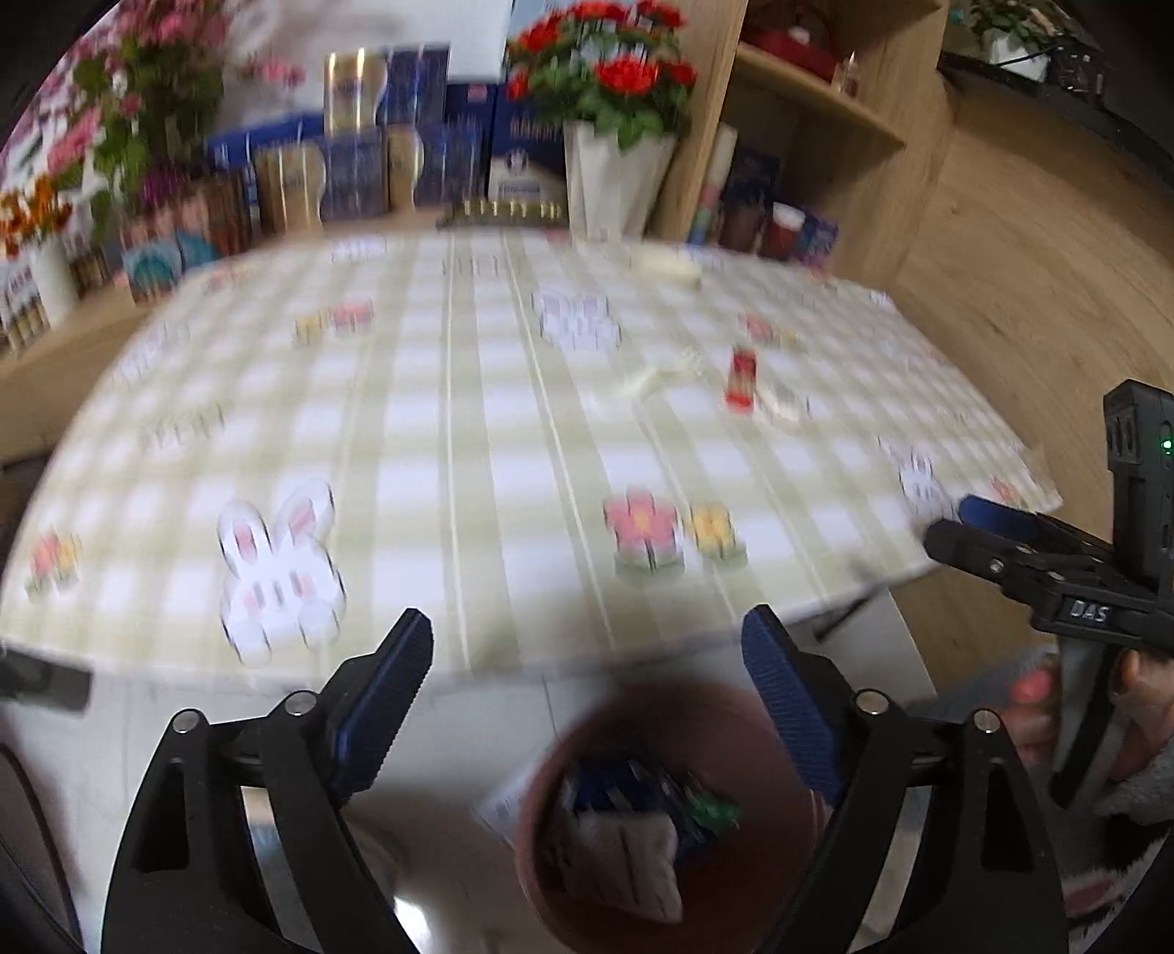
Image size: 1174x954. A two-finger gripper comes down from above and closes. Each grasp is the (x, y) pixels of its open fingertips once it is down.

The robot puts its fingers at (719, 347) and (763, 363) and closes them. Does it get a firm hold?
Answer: No

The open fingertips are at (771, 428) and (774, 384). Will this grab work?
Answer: Yes

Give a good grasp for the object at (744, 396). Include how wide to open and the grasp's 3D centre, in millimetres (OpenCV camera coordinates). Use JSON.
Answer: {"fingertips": [[717, 371], [806, 409]], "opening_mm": 84, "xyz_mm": [152, -83, 356]}

